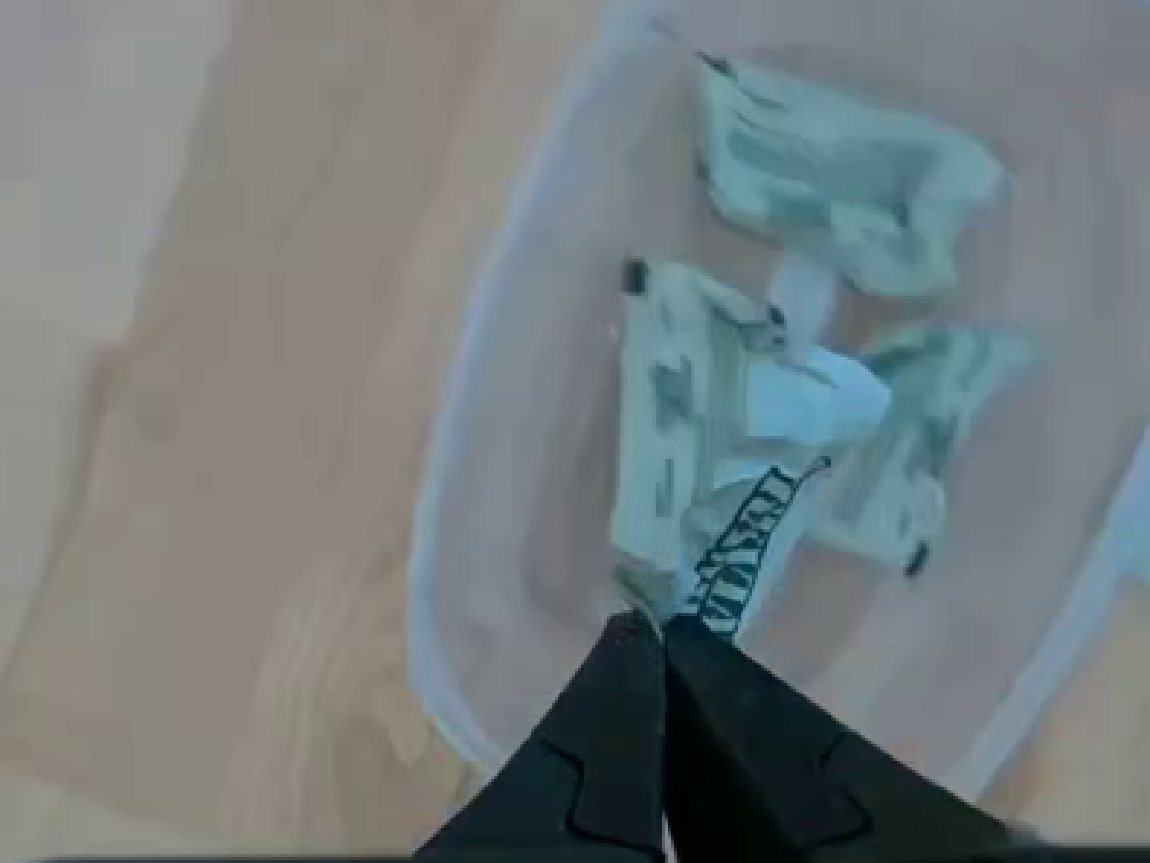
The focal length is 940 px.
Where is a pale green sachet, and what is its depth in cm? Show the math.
Location: (852, 178)
Edges: (700, 142), (962, 226)
Size in the image = sqrt((962 - 700)**2 + (226 - 142)**2) = 275 px
Actual size ~ 5.0 cm
Distance from the camera = focal length * actual size / size in the image = 940 * 5.0 / 275 = 17.1 cm
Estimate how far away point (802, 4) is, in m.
0.169
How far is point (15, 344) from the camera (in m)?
0.184
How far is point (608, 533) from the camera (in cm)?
18.1
